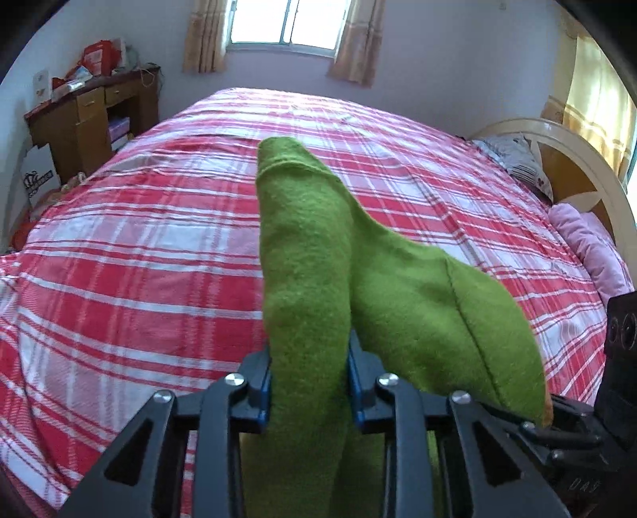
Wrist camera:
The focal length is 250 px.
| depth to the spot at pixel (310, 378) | 3 inches. |
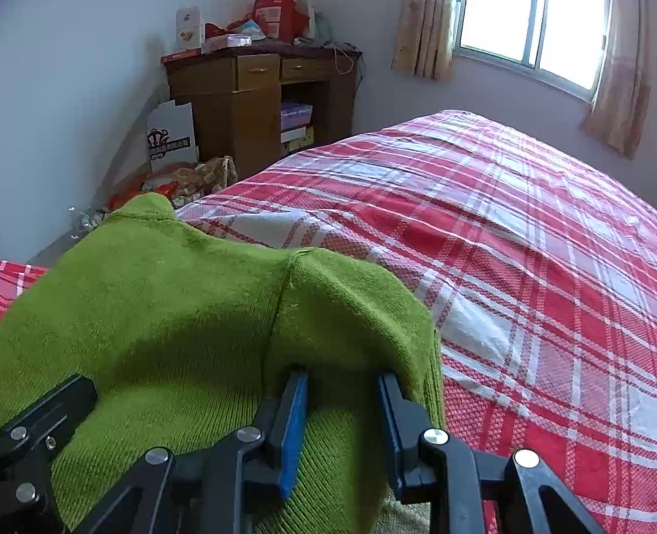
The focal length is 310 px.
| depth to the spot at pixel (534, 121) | 57 inches. |
